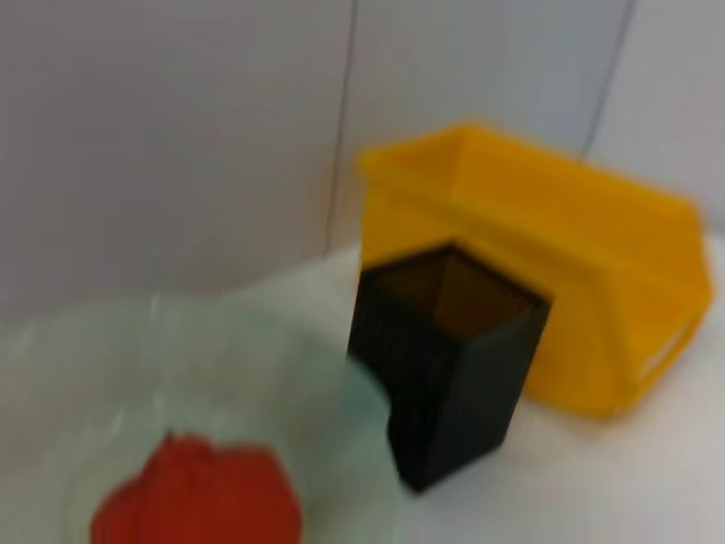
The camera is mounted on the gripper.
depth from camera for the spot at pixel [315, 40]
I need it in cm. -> Approximately 46.2 cm.
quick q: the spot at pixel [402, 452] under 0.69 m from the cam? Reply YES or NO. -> YES.
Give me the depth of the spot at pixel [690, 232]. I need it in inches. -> Approximately 18.5 in.
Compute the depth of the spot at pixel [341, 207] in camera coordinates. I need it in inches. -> Approximately 22.0 in.
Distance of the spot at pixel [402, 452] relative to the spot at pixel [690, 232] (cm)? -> Approximately 25.8 cm.
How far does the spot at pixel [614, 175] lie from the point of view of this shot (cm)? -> Approximately 49.4 cm.
